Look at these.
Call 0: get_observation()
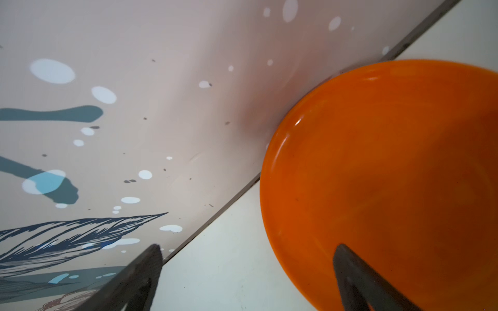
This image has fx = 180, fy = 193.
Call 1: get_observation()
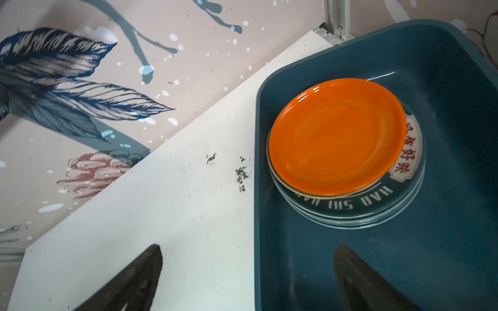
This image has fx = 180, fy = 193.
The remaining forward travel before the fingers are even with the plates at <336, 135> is 14.2 cm.
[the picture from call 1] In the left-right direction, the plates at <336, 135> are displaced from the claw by 11.3 cm right.
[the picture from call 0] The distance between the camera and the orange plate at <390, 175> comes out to 10.7 cm.
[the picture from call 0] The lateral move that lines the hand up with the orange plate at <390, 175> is 8.9 cm right.
